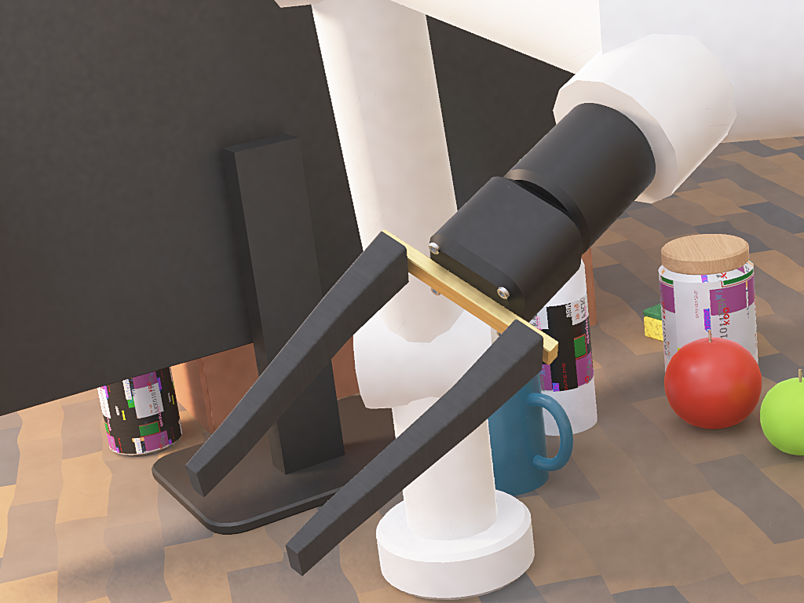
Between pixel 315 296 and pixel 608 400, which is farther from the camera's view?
pixel 608 400

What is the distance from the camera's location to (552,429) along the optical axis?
48.20 inches

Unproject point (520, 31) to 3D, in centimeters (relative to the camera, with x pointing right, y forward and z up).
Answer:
(5.6, 68.9, 12.7)

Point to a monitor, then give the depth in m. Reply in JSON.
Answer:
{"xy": [207, 210], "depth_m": 1.136}

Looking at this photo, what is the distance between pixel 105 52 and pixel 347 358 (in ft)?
1.338

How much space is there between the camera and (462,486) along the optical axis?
0.986 meters

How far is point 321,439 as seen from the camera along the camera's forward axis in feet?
3.939

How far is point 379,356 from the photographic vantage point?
37.45 inches

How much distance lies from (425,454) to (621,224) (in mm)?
1302

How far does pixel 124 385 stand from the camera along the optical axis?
1.263 m

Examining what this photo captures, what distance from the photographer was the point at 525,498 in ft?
3.678

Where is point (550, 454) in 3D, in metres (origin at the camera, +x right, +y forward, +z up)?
(0.121, 1.191, -0.125)

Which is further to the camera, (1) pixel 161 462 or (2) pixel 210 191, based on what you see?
(1) pixel 161 462

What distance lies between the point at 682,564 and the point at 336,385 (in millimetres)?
452

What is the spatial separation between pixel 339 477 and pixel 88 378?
0.214m

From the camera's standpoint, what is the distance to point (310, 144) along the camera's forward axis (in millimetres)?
1166

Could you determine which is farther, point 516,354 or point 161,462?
point 161,462

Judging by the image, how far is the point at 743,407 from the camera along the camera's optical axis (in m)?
1.169
